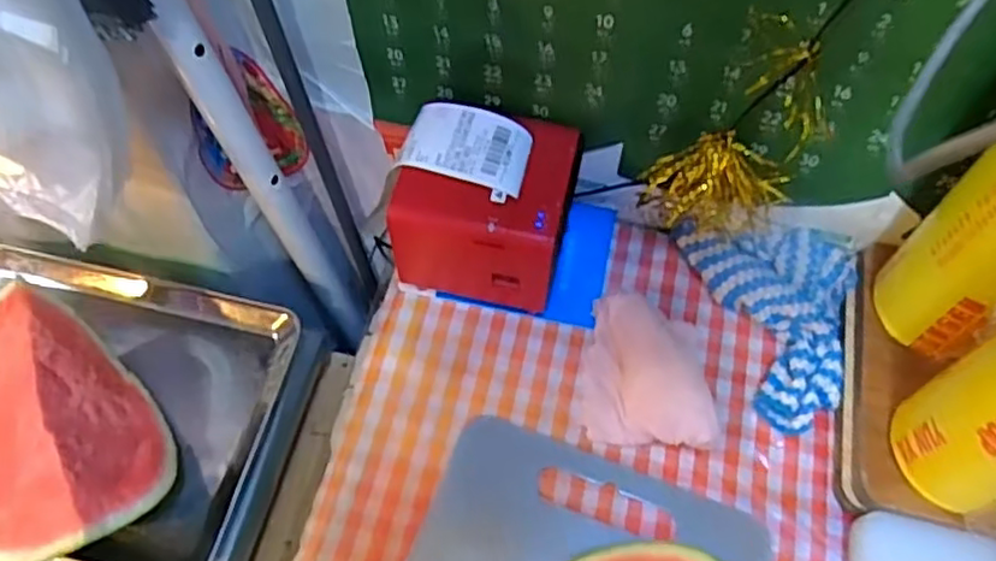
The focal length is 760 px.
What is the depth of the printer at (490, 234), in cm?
59.8
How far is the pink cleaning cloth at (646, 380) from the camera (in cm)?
59.2
